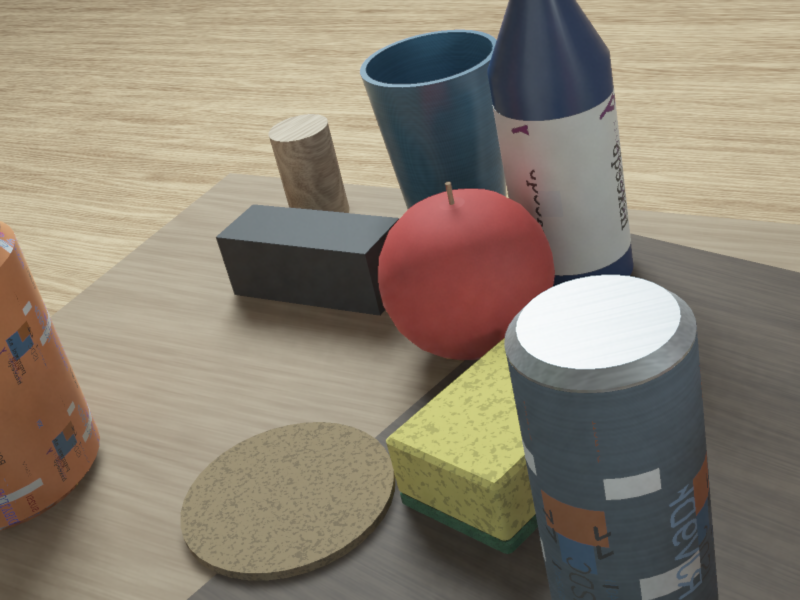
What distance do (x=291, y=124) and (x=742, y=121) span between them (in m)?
1.63

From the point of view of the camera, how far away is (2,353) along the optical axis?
48.3cm

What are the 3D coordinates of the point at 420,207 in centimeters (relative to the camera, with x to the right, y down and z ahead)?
(0.9, -4.2, 53.6)

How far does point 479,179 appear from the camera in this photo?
61.5cm

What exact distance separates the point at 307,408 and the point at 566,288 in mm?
232

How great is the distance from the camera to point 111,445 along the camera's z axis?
557mm

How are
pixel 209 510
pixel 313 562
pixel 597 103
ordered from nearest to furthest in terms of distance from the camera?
1. pixel 313 562
2. pixel 209 510
3. pixel 597 103

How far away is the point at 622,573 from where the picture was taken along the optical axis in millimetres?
344

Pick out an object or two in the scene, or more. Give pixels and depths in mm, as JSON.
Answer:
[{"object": "block", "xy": [306, 257], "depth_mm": 607}, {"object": "cylinder", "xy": [308, 164], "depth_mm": 676}]

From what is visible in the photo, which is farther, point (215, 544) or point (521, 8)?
point (521, 8)

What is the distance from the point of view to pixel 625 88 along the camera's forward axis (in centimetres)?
237.4

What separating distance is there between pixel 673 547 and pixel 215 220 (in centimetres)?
45.4

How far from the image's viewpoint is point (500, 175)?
0.63m

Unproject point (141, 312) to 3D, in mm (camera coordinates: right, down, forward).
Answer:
(-143, 7, 657)

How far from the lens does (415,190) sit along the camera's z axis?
62.2 centimetres

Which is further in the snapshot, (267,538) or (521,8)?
(521,8)

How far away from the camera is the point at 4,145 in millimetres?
2802

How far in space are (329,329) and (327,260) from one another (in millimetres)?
35
